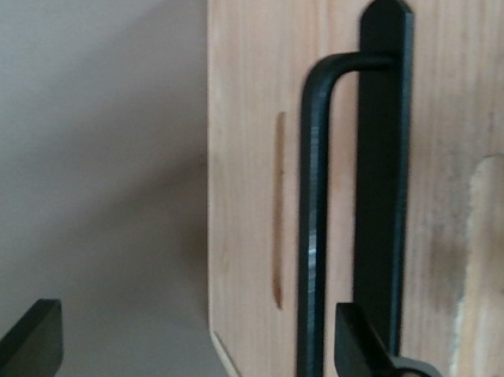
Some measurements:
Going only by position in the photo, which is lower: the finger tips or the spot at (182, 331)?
In the photo, the spot at (182, 331) appears lower than the finger tips.

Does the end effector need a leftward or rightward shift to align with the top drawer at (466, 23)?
The top drawer at (466, 23)? right.

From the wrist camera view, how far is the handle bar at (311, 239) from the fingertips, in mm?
I estimate 45 mm.

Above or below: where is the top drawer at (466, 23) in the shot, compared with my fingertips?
The top drawer at (466, 23) appears above the fingertips in the shot.

